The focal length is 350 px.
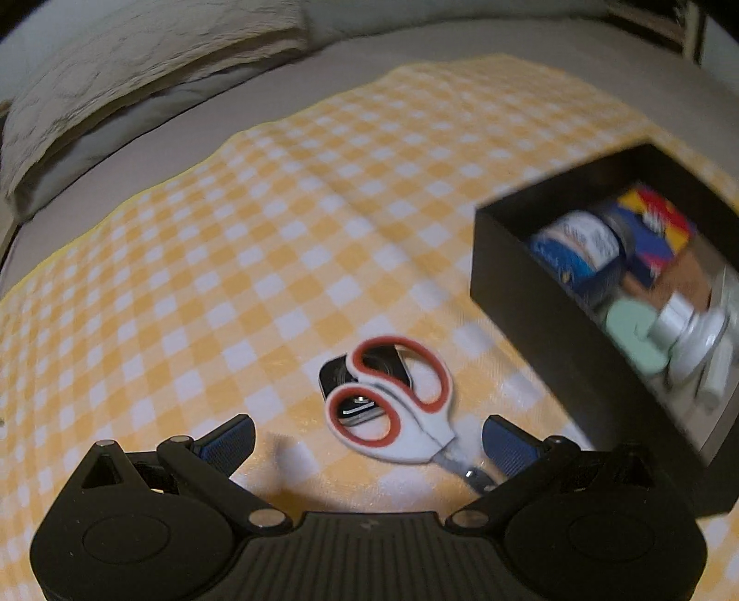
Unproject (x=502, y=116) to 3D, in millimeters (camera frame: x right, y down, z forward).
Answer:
(143, -231, 297)

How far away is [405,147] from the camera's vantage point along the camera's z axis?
0.289 metres

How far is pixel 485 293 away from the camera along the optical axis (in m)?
0.184

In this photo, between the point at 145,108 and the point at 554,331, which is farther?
the point at 145,108

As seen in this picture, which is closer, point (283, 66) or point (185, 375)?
point (185, 375)

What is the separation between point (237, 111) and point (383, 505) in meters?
0.550

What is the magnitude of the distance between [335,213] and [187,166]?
25.8cm

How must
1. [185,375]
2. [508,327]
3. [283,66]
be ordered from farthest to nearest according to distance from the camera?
[283,66] > [185,375] > [508,327]

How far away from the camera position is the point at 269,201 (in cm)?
28.0

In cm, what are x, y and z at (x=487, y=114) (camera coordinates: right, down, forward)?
(12.8, -23.4, 30.1)

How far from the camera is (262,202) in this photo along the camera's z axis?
0.920 ft

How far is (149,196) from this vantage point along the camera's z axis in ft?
1.066

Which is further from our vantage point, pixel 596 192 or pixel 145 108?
pixel 145 108

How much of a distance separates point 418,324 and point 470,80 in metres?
0.371

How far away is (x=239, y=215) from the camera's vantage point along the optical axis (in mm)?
277

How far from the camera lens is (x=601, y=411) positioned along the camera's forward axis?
13.1cm

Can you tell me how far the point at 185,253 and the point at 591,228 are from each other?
30.1 centimetres

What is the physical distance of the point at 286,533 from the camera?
0.182ft

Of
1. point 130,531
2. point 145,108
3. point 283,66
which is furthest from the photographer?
point 283,66

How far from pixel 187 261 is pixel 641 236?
0.342m

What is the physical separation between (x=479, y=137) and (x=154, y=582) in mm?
361

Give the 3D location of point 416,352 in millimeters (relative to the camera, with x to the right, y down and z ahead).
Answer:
(25, 11, 181)

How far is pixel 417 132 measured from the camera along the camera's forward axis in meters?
0.300
